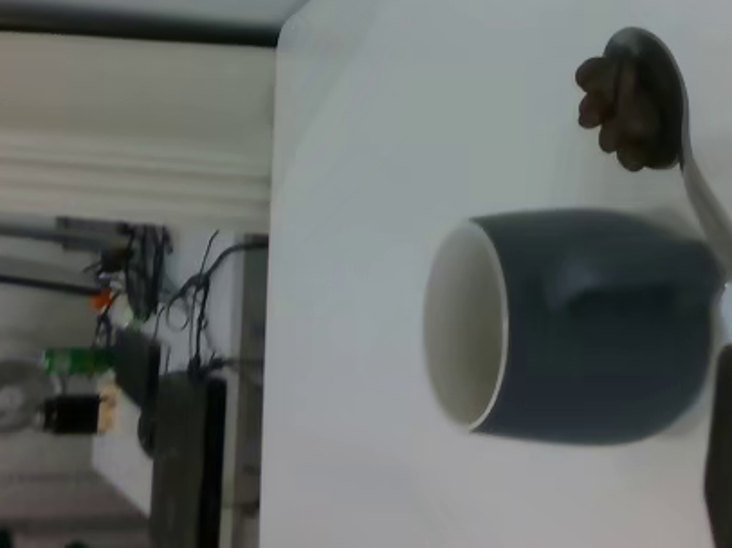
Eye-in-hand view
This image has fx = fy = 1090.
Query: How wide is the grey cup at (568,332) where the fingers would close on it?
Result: around 11.1 cm
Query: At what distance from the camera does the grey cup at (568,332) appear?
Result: around 37.8 cm
